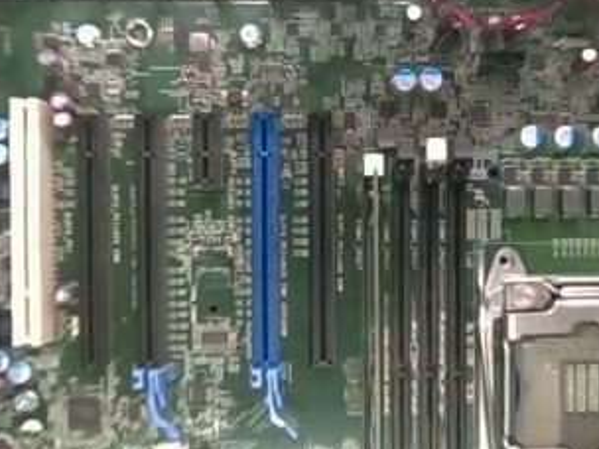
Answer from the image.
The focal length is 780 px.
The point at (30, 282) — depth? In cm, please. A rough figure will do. 28 cm.
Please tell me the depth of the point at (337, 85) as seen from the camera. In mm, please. 284 mm.
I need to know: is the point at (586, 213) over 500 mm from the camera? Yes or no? No.
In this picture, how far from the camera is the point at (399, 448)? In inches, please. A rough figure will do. 11 in.
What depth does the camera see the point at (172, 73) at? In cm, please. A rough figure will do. 29 cm.
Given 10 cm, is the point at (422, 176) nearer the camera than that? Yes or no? No.
